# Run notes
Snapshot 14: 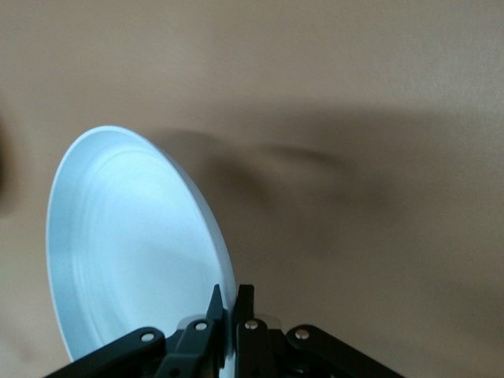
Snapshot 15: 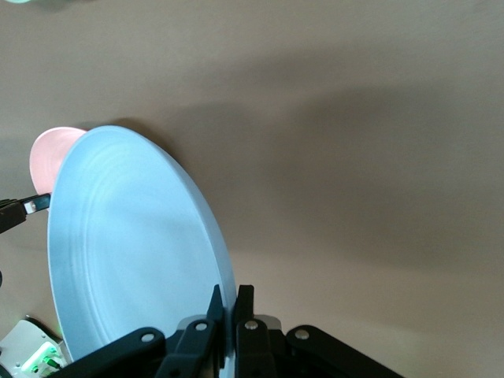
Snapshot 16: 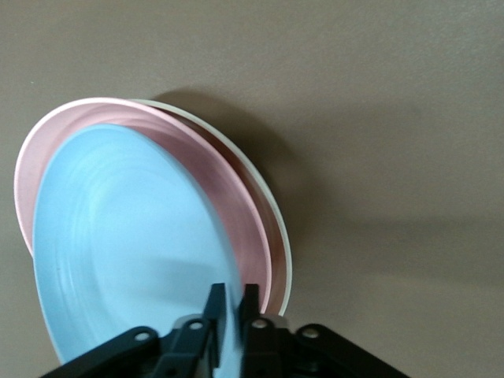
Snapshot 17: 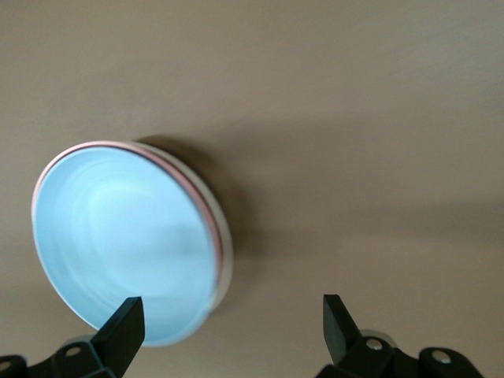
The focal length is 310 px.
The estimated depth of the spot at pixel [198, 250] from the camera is 27.8 centimeters.
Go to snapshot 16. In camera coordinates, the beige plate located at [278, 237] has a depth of 18.4 centimeters.
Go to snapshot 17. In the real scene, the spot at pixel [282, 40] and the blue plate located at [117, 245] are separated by 24.6 centimeters, point to point.
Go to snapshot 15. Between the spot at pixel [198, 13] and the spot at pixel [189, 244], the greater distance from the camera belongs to the spot at pixel [198, 13].
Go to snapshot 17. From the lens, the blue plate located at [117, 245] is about 30.7 centimeters away.
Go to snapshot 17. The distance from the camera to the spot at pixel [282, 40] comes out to 23.4 centimeters.
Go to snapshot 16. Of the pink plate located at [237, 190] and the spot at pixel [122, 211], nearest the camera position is the pink plate located at [237, 190].
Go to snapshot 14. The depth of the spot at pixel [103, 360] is 9.7 centimeters.
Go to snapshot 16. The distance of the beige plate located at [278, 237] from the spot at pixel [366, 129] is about 7.9 centimeters.
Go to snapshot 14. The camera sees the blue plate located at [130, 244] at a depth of 21.4 centimeters.
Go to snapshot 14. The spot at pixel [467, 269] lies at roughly 18.5 centimeters from the camera.
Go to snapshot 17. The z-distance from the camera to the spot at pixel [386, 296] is 26.7 centimeters.
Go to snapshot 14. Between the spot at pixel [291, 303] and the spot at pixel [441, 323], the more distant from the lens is the spot at pixel [291, 303].
